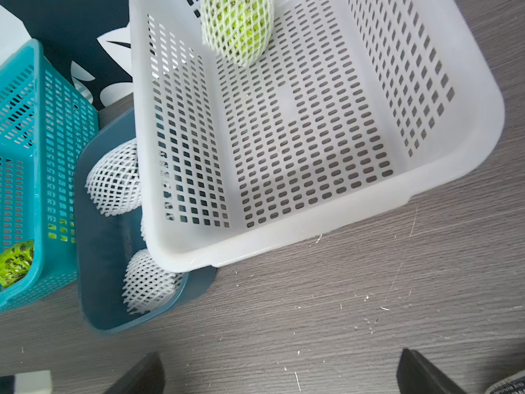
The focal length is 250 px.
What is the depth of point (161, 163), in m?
0.238
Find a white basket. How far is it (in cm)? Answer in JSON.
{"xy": [283, 148], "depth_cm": 29.2}
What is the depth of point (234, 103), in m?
0.329
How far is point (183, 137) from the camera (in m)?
0.273
